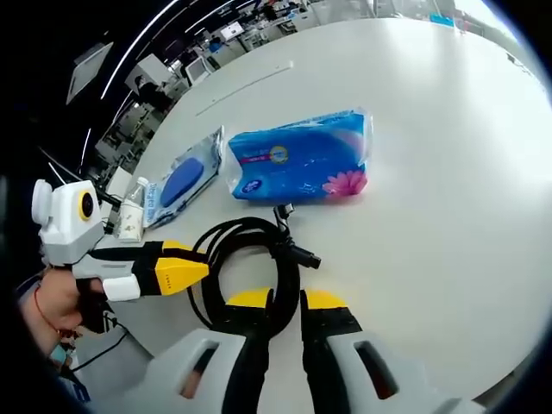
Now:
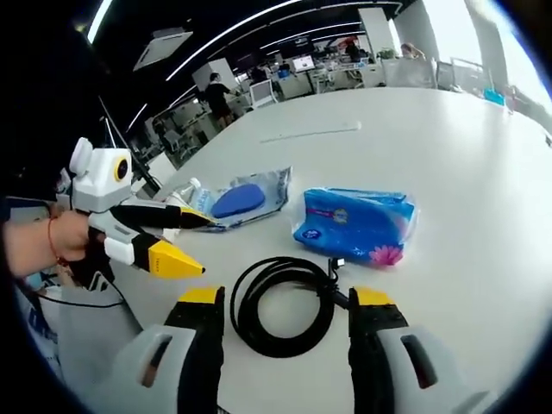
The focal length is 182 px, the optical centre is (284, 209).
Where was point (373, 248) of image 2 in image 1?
[327, 179]
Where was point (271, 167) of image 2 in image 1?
[205, 134]
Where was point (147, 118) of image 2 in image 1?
[97, 142]
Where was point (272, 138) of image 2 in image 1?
[206, 107]
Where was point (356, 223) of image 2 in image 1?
[299, 157]
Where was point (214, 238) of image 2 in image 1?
[167, 229]
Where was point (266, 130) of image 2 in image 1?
[200, 103]
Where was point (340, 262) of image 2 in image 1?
[288, 208]
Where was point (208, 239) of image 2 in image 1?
[163, 232]
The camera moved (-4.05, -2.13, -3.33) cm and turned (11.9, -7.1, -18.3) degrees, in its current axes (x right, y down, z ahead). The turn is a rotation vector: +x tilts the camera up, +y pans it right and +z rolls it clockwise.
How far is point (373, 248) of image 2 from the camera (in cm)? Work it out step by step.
Match in image 1: (327, 179)
Lens distortion: too large to triangulate
Depth ≈ 17.3 cm
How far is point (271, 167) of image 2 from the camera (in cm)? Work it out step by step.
Match in image 1: (205, 134)
Lens distortion: too large to triangulate
Depth ≈ 39.3 cm
